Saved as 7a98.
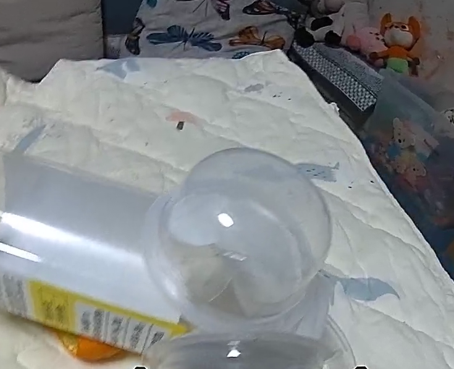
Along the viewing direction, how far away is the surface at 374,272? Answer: 22.6 centimeters.
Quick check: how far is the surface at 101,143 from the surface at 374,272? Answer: 22.2 centimeters.
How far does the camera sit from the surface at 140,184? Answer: 25.5 centimeters.
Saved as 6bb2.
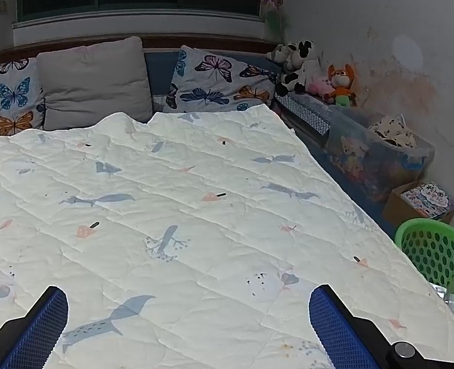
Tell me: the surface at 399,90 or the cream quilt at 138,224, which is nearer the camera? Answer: The cream quilt at 138,224.
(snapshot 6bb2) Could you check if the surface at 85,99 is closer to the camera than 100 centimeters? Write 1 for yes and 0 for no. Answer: 0
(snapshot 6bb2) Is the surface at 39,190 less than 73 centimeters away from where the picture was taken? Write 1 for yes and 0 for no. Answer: 1
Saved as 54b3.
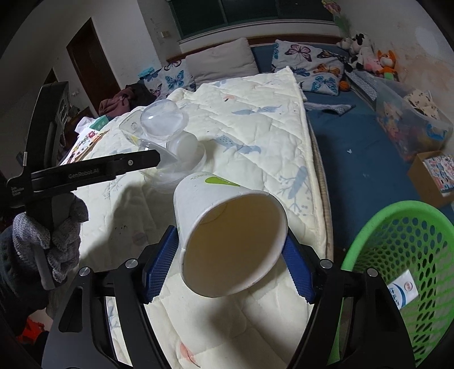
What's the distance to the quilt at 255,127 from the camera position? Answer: 26.6 centimeters.
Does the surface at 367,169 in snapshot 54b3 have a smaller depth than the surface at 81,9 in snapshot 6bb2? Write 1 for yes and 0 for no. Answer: 1
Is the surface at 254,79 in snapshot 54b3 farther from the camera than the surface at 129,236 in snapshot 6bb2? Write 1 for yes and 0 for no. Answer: 1
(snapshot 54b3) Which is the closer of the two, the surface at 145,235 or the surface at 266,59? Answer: The surface at 145,235.
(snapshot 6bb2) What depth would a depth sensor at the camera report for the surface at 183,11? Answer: 212.4 centimeters.
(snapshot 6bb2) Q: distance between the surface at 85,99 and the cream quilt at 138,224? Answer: 132.6 centimeters.
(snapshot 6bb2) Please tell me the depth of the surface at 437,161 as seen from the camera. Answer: 101.2 centimeters.
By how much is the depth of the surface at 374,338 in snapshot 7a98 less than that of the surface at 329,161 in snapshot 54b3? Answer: 39.5 centimeters.
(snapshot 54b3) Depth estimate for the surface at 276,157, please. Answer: 20.9 centimeters.
